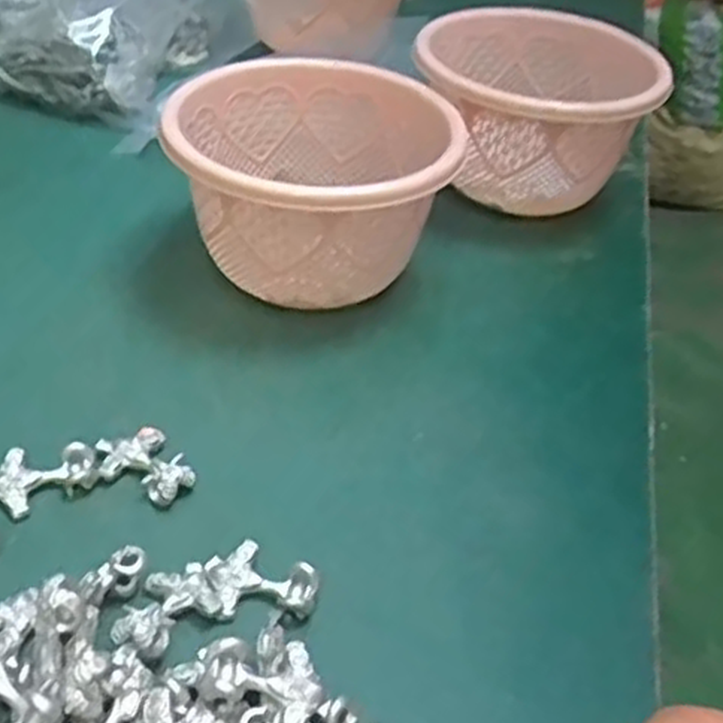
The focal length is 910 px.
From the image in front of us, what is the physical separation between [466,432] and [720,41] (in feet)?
6.442

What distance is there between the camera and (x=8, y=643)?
286 millimetres

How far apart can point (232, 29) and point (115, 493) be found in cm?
41.8

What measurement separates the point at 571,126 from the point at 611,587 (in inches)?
10.41

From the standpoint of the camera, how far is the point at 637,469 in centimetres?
41.1

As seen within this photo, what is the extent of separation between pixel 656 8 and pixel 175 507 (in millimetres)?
1817

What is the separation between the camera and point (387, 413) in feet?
1.373

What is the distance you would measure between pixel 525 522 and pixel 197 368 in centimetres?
16.5

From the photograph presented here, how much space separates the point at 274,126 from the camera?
0.495 meters

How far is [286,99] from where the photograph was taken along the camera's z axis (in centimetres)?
49.6

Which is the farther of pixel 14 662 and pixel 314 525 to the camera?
pixel 314 525

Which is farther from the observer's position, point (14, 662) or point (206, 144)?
point (206, 144)

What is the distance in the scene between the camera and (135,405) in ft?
1.330

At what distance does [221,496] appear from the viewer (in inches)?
14.47

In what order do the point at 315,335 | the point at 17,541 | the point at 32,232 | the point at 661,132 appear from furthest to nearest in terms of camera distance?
the point at 661,132 > the point at 32,232 > the point at 315,335 > the point at 17,541

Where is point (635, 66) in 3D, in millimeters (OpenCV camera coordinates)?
(167, -180, 552)

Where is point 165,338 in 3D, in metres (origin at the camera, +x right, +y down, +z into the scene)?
(-0.095, -0.011, 0.442)

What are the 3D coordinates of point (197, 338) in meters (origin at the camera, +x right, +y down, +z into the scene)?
(-0.080, -0.011, 0.443)

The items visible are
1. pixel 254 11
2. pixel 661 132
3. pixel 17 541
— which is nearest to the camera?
pixel 17 541

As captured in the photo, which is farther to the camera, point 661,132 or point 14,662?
point 661,132

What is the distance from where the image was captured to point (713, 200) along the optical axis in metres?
2.371

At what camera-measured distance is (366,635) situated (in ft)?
1.087

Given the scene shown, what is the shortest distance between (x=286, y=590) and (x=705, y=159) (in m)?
2.161
